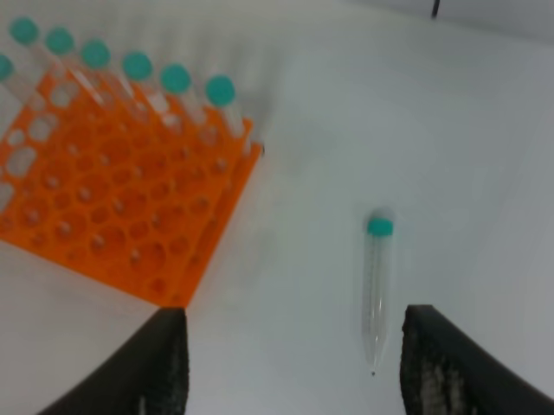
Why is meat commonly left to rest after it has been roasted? Resting allows the meat to retain more of its juices when it is carved.
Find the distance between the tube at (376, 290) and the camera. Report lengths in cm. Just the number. 41.0
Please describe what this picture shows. An orange rack with holes holds several clear tubes with teal caps, while another such tube lies by itself on a pale surface near two dark gripper fingers.
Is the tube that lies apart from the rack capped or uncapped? It is capped.
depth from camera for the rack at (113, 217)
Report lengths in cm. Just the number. 40.8
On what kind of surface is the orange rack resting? A plain, pale surface.
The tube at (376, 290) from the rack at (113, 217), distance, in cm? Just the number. 21.3
